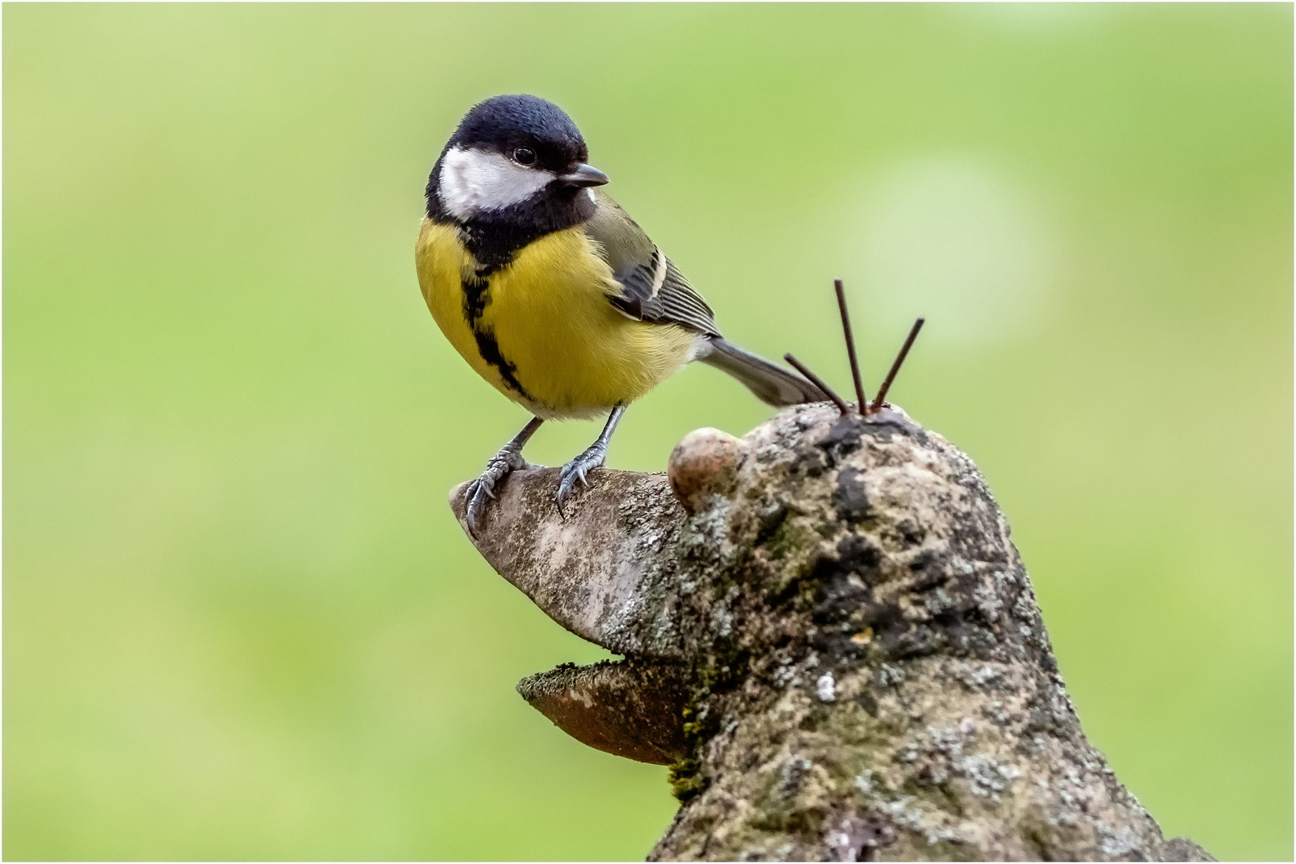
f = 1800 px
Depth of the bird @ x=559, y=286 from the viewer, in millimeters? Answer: ~388 mm.
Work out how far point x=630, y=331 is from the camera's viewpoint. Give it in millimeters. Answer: ~411 mm.
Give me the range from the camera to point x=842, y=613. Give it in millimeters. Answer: ~273 mm.
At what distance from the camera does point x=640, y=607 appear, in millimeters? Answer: ~300 mm.
